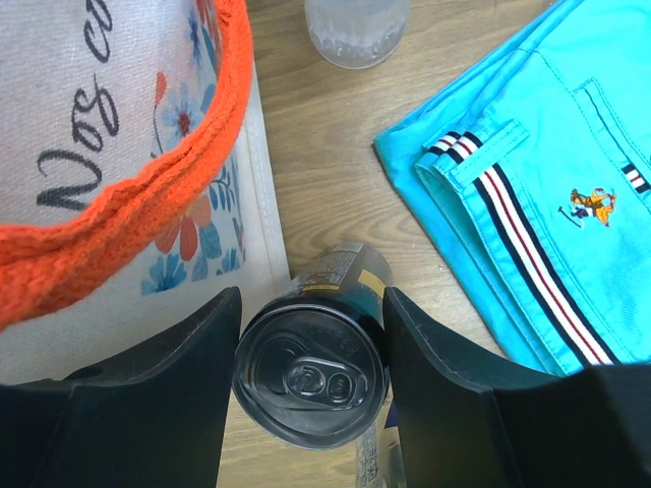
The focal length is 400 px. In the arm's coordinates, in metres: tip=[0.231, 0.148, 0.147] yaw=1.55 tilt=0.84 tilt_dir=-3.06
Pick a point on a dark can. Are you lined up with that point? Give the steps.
Dark can: at (310, 380)
Going straight down, the gripper lands at: (311, 298)
Error right in the image ~ 0.002 m
Error up in the image ~ -0.023 m
Image right, in the arm's axes = (cos(yaw), sin(yaw)) = (cos(1.55), sin(1.55)) = (0.021, 1.000)
Image up, in the arm's axes = (-sin(yaw), cos(yaw)) = (-1.000, 0.021)
Move = error right * image right + error up * image up = 0.002 * (0.021, 1.000) + (-0.023) * (-1.000, 0.021) = (0.023, 0.002) m
New position = tip + move = (0.231, 0.148) + (0.023, 0.002) = (0.254, 0.150) m
Length of the move = sqrt(0.023**2 + 0.002**2) = 0.023 m
Lined up (within 0.02 m)? 0.023 >= 0.02, so no
